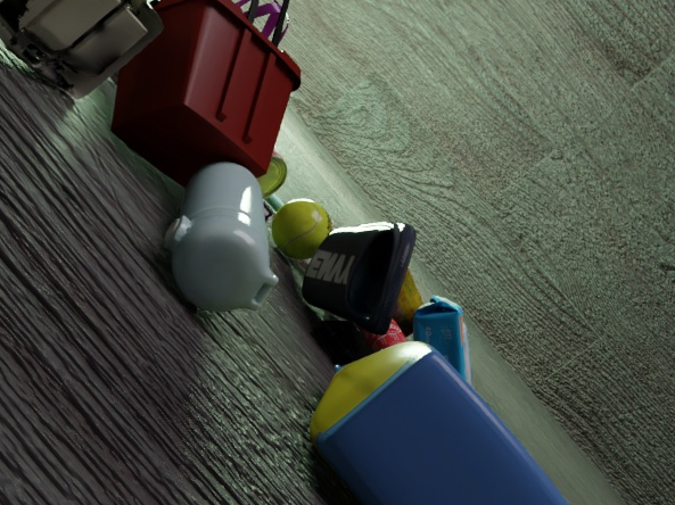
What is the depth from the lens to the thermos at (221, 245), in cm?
76.2
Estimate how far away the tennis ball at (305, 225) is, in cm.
112.4
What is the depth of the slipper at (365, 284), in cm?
105.1
